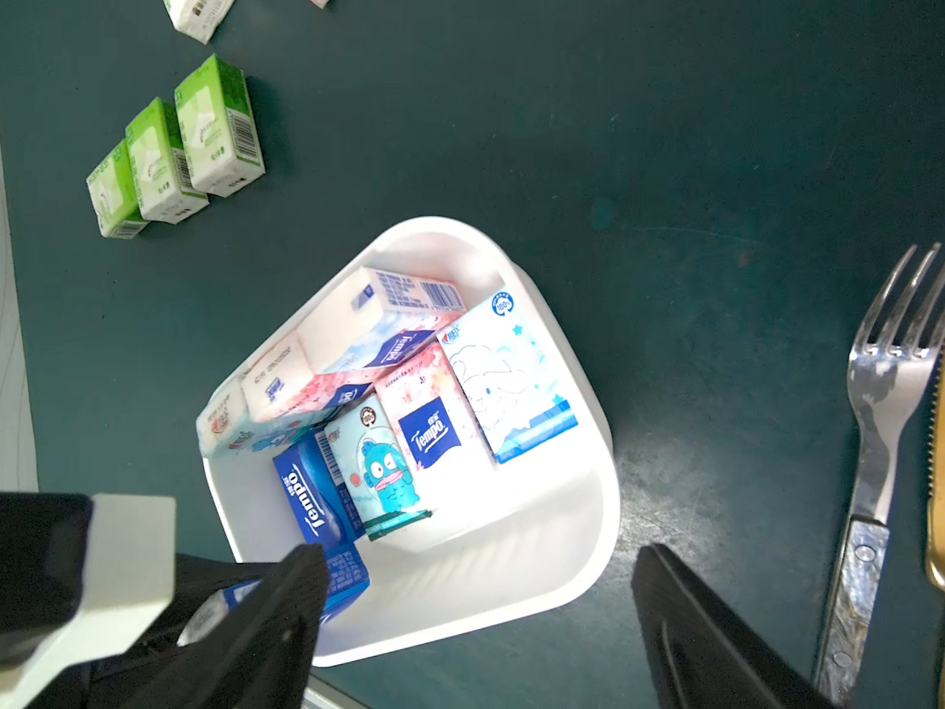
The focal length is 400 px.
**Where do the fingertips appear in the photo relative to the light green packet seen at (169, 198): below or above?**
below

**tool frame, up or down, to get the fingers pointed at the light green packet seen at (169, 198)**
up

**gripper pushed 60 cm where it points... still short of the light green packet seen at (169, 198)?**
no

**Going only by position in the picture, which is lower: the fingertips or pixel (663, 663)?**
pixel (663, 663)

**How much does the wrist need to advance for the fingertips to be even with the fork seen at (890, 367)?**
approx. 3.1 in

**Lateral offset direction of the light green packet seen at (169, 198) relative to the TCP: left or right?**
left

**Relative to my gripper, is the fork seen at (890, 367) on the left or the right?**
right

